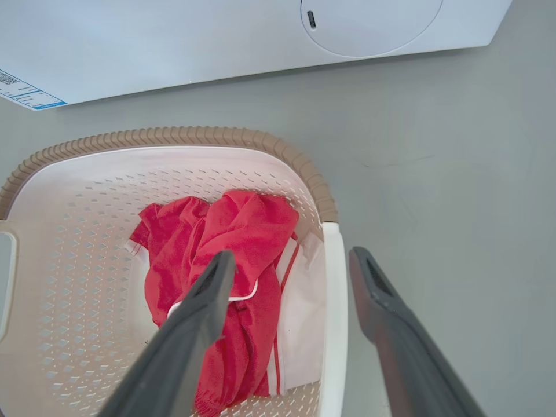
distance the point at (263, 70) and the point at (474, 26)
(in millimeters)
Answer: about 212 millimeters
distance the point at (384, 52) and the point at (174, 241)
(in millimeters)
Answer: about 295 millimeters
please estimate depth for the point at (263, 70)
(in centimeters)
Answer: about 33.4 centimeters
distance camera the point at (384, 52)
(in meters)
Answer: about 0.308 meters
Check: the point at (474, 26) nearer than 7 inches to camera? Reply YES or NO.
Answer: NO
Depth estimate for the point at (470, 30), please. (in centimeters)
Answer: about 27.4 centimeters
